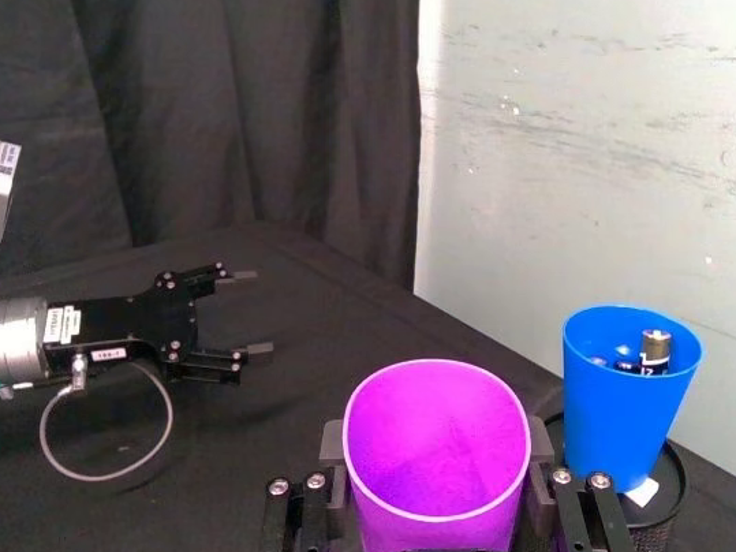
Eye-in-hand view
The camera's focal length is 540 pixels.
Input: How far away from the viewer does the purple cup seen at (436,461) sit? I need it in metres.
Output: 0.173 metres, roughly.
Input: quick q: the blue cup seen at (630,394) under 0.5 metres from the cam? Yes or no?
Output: yes
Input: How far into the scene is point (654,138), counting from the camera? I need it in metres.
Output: 0.662 metres.
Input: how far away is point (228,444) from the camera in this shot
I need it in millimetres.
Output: About 450 millimetres.
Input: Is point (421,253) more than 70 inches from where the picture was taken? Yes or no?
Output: no
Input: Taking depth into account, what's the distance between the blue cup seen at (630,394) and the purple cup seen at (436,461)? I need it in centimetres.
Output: Roughly 11.2 centimetres.
